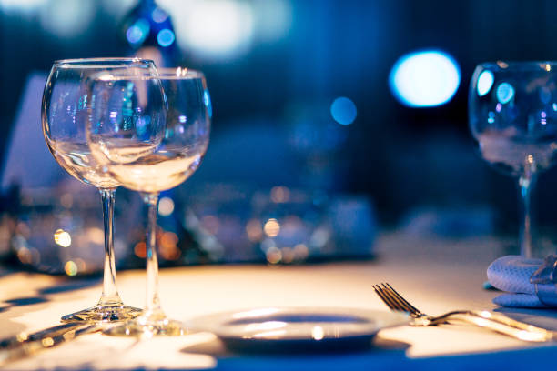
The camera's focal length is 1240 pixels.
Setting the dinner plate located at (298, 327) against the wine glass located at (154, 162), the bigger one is the wine glass.
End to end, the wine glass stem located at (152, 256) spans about 9.2cm.
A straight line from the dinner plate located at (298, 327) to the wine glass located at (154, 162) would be 16.9cm long.
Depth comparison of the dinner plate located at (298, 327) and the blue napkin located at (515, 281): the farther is the blue napkin.
